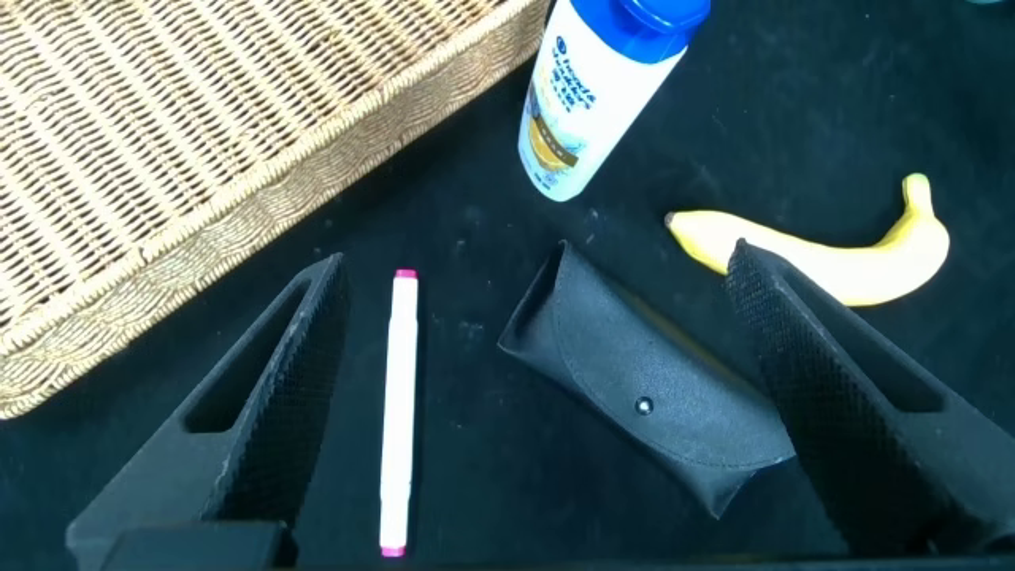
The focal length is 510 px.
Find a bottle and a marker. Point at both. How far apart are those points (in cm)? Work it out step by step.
Bottle: pixel (595, 88), depth ~ 20.5 cm
Marker: pixel (397, 408), depth ~ 28.1 cm
Difference across the image ~ 17.4 cm
Depth difference = 28.1 - 20.5 = 7.6 cm
Total distance = sqrt(difference across the image**2 + depth difference**2) = sqrt(17.4**2 + 7.6**2) = 19.0 cm
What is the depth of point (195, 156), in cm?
29.4
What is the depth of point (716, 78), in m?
0.35
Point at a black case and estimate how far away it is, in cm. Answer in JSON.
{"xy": [658, 381], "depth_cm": 27.1}
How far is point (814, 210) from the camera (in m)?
0.34
